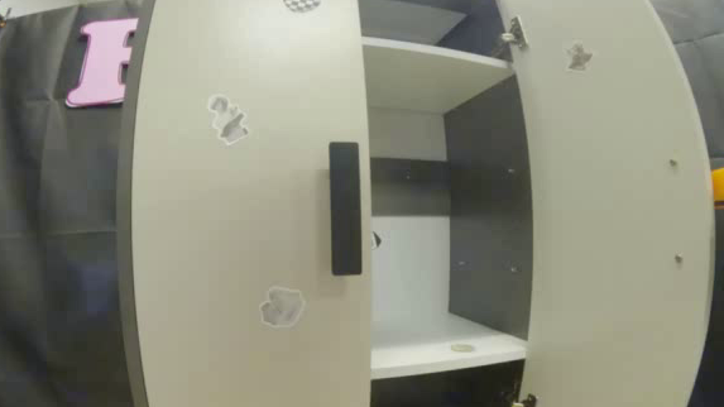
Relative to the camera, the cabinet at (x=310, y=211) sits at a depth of 42.3cm.
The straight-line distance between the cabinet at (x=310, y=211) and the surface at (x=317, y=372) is 20.1cm.
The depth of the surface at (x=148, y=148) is 38.0cm.
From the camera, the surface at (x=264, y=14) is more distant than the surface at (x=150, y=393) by 8.2cm.
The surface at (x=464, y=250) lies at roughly 71.6cm from the camera.
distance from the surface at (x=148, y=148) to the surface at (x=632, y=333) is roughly 56.7cm
